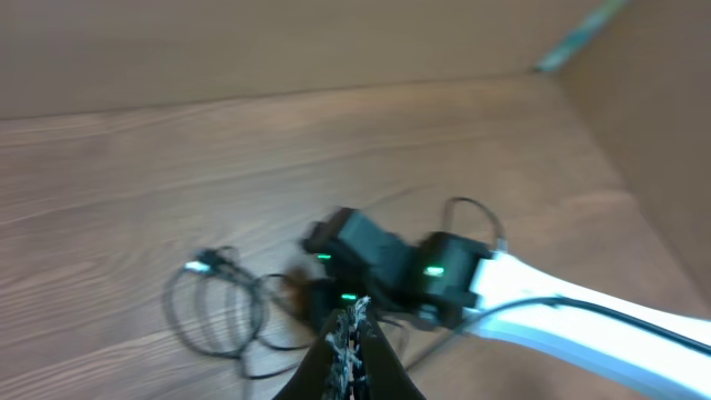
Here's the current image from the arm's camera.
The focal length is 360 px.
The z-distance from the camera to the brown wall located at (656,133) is 844 mm.
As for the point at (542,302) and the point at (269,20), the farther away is the point at (269,20).
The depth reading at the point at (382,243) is 362 mm.
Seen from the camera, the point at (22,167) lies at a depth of 530 mm.
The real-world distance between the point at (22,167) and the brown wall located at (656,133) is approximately 1247 mm.
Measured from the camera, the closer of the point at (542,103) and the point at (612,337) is the point at (612,337).
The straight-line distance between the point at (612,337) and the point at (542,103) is 855 mm.
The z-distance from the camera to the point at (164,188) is 578 mm.
